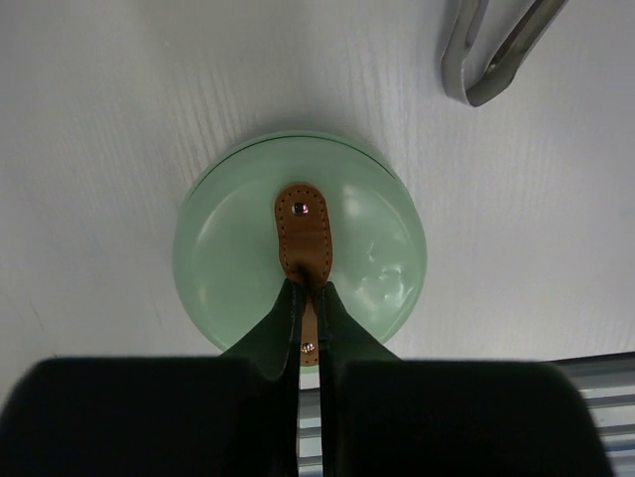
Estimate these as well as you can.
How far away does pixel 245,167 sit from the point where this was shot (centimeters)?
~13.9 centimeters.

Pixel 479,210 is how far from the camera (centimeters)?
~19.5 centimeters.

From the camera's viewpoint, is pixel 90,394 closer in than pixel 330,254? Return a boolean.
True

